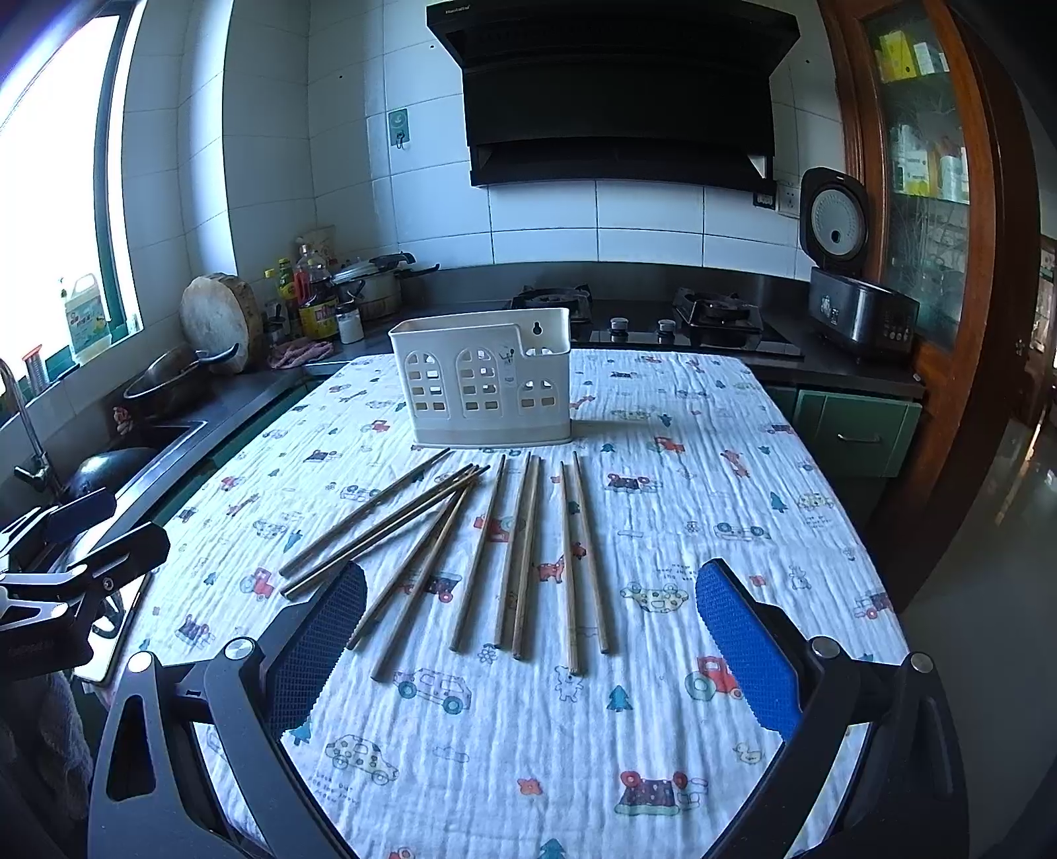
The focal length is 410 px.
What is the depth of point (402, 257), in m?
1.03
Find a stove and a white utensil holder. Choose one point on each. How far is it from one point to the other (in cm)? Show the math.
Stove: pixel (699, 320), depth ≈ 89.3 cm
White utensil holder: pixel (486, 380), depth ≈ 42.9 cm
Offset across the image ≈ 52.0 cm
Depth offset = 89.3 - 42.9 = 46.4 cm
Total distance = √(offset across the image² + depth offset²) = √(52.0² + 46.4²) = 69.7 cm
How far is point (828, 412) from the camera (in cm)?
69.2
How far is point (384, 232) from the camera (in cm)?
118.8
